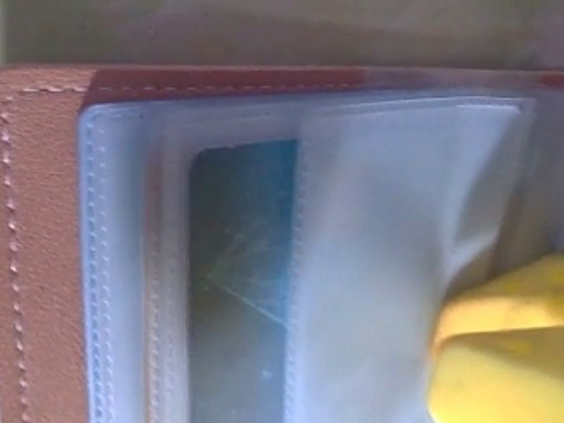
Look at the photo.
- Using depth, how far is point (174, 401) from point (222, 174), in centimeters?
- 3.6cm.
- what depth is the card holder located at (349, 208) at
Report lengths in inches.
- 4.3in.
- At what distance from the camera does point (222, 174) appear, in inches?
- 3.9in.
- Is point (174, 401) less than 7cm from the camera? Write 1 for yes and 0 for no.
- 0
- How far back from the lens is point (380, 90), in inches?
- 4.5in.
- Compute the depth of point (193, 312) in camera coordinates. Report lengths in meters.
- 0.103m.
